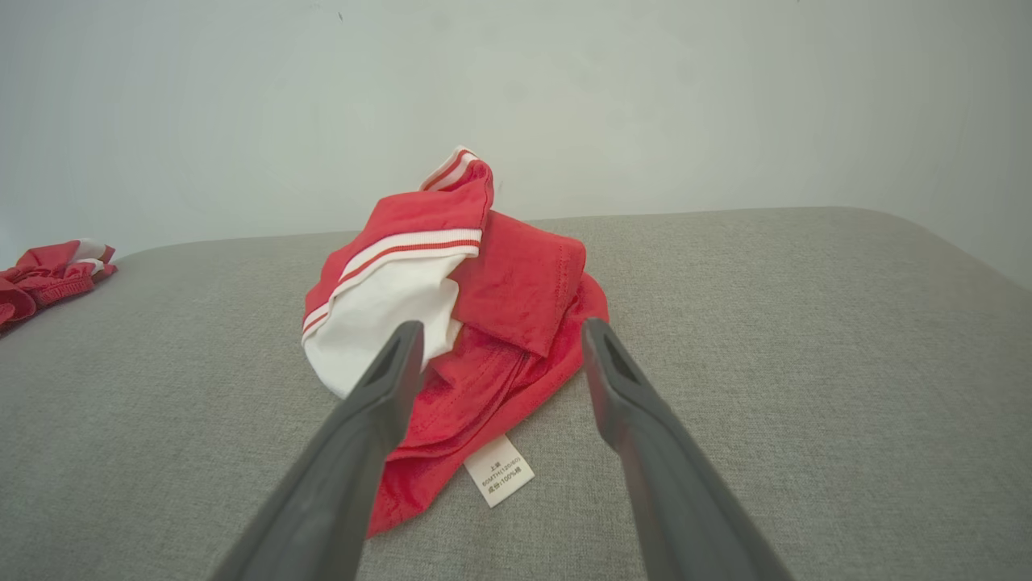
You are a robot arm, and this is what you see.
Quick one: is the label under 2 inches wide? (Y/N)
Answer:
Y.
what's the real distance the label to the garment
Give it in inches.
Answer:
3.9 inches.
